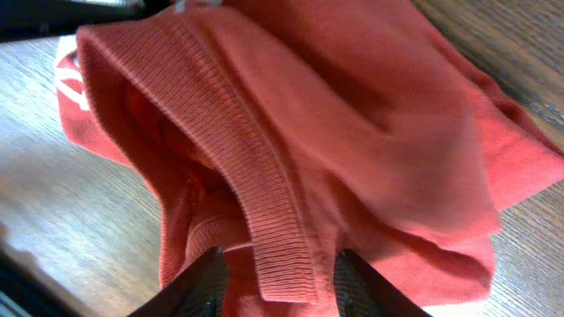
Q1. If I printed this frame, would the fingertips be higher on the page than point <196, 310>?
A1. yes

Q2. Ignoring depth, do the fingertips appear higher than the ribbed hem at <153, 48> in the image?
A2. no

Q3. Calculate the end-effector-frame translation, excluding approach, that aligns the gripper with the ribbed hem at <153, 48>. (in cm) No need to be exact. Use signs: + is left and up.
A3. (3, 7)

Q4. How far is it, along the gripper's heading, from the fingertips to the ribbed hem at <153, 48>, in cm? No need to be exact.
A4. 1

